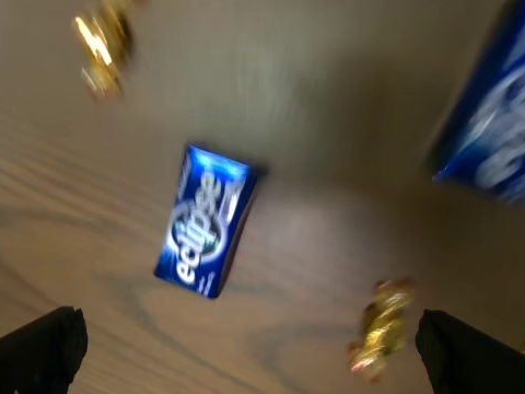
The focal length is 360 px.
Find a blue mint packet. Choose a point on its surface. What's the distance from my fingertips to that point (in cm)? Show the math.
Where the fingertips would meet: pixel (256, 310), depth ≈ 9.9 cm
Blue mint packet: pixel (217, 180), depth ≈ 17.4 cm
Ahead = object depth − fingertip depth = 17.4 − 9.9 = 7.5 cm
Right of the fingertips ≈ -1.9 cm
Down from the fingertips ≈ -4.0 cm
Straight-line distance = √(ahead² + right² + down²) = √(7.5² + (-1.9)² + (-4.0)²) = 8.7 cm
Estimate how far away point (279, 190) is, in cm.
19.3
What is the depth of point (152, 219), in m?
0.21
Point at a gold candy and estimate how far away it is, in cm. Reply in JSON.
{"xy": [382, 343], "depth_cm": 18.7}
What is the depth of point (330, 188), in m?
0.19
